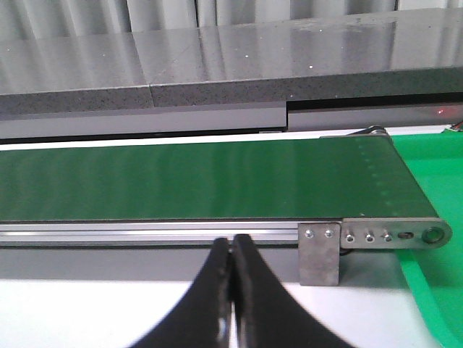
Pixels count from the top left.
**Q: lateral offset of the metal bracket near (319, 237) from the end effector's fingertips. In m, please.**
right by 0.070 metres

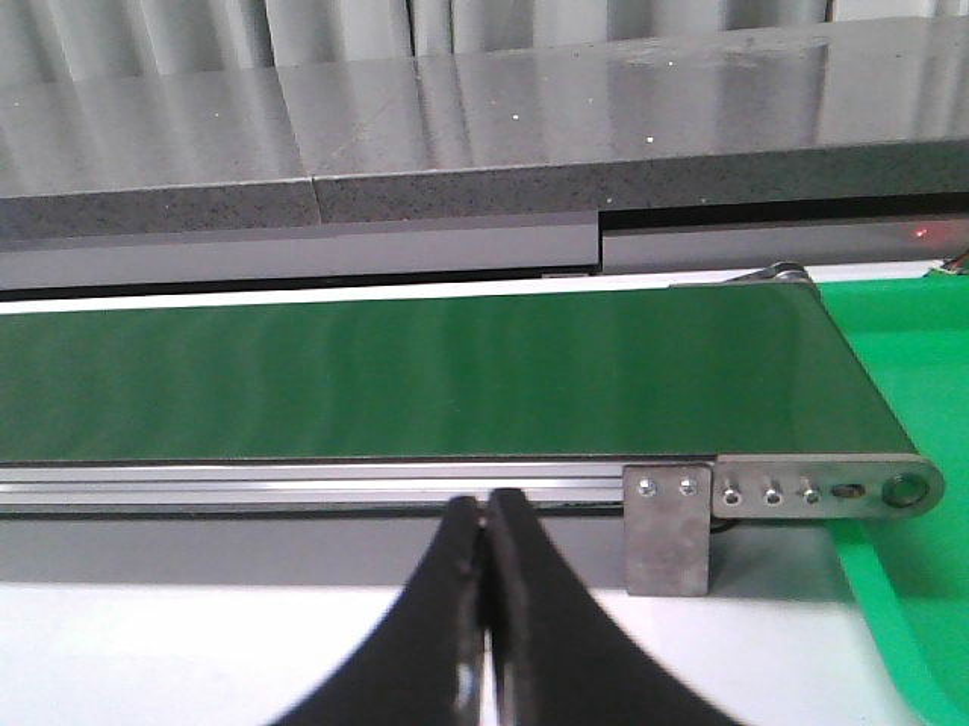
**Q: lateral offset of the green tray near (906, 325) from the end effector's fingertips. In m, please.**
right by 0.262 metres

